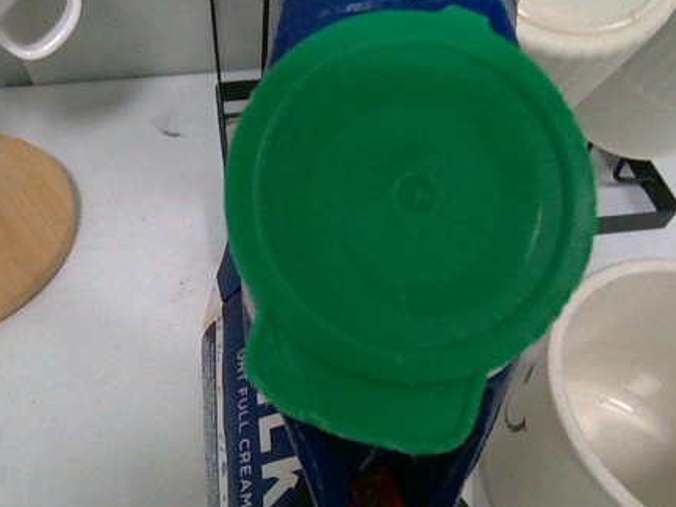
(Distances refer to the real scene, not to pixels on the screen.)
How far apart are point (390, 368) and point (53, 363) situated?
23.4 cm

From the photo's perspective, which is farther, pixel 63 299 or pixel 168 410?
pixel 63 299

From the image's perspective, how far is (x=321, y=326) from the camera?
0.187 ft

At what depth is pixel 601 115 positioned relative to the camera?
0.252 metres

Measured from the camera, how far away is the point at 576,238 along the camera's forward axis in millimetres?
58

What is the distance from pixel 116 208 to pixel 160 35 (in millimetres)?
104

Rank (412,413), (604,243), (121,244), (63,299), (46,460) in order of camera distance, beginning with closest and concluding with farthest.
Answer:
1. (412,413)
2. (46,460)
3. (63,299)
4. (121,244)
5. (604,243)

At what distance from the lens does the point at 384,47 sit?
0.058 m

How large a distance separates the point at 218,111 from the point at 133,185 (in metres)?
0.066

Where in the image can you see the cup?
(668, 407)

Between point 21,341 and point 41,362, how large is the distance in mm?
14

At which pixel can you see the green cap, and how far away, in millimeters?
(410, 212), 59 millimeters

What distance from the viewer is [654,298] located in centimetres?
20.8

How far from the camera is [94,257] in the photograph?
288 mm

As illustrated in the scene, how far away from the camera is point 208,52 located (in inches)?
14.07

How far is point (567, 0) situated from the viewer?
6.92 inches

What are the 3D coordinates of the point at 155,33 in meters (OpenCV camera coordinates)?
(-0.100, -0.120, 0.339)

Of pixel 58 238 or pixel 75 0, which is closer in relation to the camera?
pixel 75 0

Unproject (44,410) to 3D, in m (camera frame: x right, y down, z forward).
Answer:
(-0.117, 0.063, 0.239)
